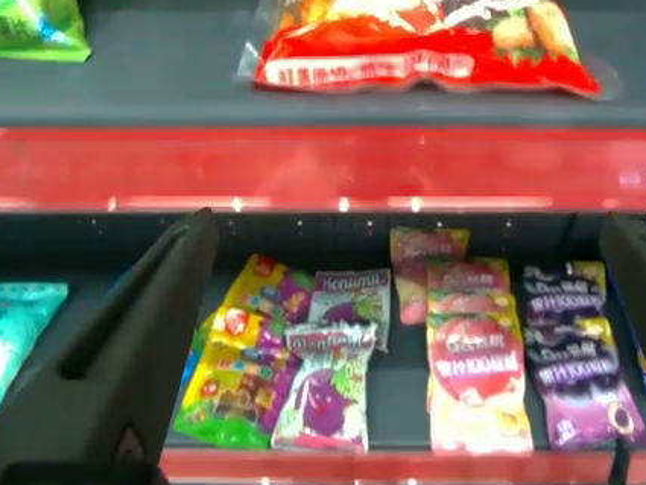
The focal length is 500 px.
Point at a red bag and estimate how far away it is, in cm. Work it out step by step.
Position in the image: (420, 29)
Endpoints: (253, 26), (571, 33)
Size in pixels = √((571 - 253)² + (33 - 26)²) = 318 px
True size ≈ 17.9 cm
Depth = focal length × true size / size in pixels = 500 × 17.9 / 318 = 28.1 cm
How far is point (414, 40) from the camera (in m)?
0.267
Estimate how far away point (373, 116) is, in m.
0.266
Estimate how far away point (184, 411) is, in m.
0.543
